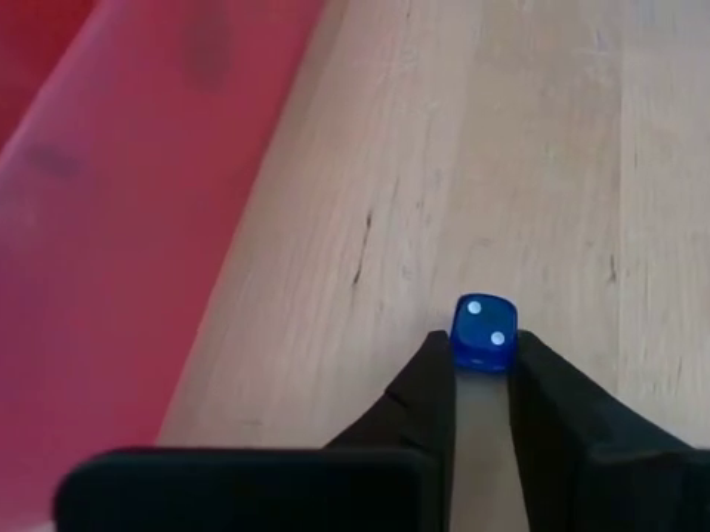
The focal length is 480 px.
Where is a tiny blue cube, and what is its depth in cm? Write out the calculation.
Position in the image: (482, 331)
Edge pixels: (483, 294), (483, 371)
Apparent span = 371 - 294 = 77 px
Physical span ~ 1.6 cm
Distance = focal length * physical span / apparent span = 480 * 1.6 / 77 = 10.0 cm
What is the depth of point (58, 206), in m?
0.064
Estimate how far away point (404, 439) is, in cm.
6.1
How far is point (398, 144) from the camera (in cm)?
13.5
